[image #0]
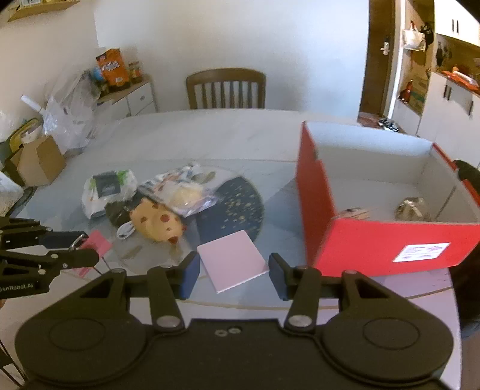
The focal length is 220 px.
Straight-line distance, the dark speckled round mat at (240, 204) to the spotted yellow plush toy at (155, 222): 14 cm.
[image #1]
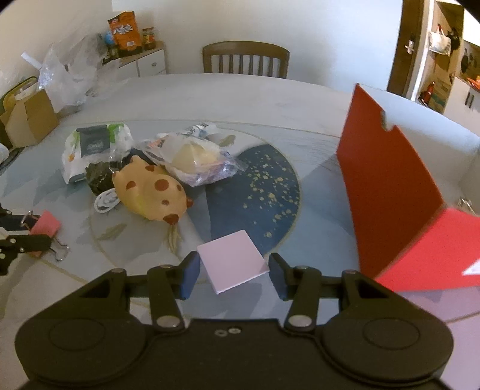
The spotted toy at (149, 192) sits 18 cm from the camera.
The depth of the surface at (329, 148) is 31 cm.
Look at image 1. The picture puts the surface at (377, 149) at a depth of 17 cm.
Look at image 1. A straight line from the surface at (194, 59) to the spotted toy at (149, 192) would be 123 cm long.
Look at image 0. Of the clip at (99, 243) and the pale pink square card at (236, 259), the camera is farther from the clip.
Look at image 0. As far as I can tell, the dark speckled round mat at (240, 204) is 35 cm from the camera.
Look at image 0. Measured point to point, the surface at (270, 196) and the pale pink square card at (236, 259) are 23 cm apart.
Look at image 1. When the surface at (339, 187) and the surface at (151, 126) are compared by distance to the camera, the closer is the surface at (339, 187).
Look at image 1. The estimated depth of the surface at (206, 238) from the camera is 20 cm.
